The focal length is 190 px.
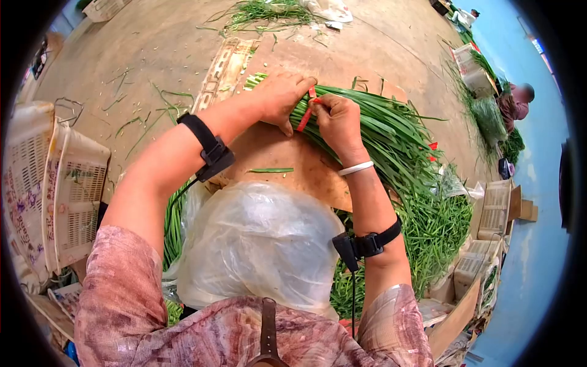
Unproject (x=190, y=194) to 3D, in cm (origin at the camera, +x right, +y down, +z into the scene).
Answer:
(-28.6, 2.6, 50.0)

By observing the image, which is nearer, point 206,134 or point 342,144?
point 206,134

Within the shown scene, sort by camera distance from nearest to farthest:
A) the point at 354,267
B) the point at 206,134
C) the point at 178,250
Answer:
the point at 206,134
the point at 354,267
the point at 178,250

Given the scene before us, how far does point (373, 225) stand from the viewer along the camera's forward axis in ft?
0.851

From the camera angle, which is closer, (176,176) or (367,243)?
(176,176)

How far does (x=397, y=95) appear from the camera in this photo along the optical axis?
1.446ft

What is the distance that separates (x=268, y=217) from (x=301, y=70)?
1.159 ft

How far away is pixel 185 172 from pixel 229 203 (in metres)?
0.126

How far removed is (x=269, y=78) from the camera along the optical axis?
304mm

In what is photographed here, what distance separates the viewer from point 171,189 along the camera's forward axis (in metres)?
0.191

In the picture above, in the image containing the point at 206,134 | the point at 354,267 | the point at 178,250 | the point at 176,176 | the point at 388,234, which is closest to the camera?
the point at 176,176

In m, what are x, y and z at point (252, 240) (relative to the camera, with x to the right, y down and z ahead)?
(-0.059, 0.092, 0.299)

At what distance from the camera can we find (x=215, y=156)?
0.241 meters

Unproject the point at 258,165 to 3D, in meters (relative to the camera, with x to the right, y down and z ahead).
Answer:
(-0.061, -0.040, 0.375)

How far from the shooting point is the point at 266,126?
0.375 m

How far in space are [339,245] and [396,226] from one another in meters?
0.103

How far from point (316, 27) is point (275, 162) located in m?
1.041

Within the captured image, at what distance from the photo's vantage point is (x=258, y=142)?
375 millimetres

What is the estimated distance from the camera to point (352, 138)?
0.823 ft

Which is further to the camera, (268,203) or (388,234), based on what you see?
(268,203)

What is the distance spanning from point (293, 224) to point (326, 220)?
0.230 ft

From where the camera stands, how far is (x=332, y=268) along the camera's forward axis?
1.138ft

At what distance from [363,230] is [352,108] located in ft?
0.607
